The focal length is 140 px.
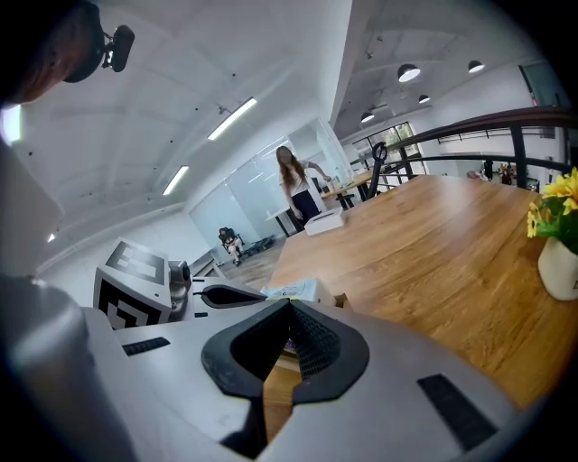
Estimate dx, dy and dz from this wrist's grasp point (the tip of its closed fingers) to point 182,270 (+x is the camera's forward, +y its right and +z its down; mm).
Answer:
(18, -111, -10)

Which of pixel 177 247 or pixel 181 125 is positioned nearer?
pixel 181 125

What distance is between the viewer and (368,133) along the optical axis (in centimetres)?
452.9

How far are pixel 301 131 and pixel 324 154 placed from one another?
35.10 inches

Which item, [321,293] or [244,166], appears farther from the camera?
[244,166]

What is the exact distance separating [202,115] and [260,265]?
3577mm

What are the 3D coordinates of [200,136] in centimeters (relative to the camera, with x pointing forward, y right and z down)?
(260.4, -223.2, -233.9)

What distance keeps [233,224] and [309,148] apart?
10.074ft

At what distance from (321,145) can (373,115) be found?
8.728 feet

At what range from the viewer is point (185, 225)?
3.98m

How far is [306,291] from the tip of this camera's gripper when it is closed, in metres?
0.07

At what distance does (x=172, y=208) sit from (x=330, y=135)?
5.06 metres

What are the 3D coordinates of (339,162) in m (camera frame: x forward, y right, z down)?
(3.193, 1.252, -1.765)

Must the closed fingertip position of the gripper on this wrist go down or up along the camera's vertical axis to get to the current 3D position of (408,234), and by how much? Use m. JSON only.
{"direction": "up", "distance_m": 0.045}

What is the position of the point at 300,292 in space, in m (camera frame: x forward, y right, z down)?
(0.166, 0.013, 0.079)

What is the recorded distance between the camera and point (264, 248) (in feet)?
12.09

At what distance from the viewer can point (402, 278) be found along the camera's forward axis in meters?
0.23

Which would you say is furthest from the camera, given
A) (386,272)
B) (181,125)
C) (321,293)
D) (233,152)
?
(233,152)

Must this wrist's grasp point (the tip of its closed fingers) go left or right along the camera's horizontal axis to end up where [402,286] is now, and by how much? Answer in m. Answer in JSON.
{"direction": "right", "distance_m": 0.232}

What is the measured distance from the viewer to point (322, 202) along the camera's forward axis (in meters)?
3.18

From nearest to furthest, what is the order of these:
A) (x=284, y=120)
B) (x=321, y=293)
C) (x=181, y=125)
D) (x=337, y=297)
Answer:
(x=321, y=293) → (x=337, y=297) → (x=181, y=125) → (x=284, y=120)

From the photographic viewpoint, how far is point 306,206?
158.9cm

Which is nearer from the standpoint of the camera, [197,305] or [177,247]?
[197,305]

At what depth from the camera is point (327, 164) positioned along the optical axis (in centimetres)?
353.2

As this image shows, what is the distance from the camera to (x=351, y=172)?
3.03m

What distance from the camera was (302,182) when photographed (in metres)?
1.55

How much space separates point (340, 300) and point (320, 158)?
3976mm
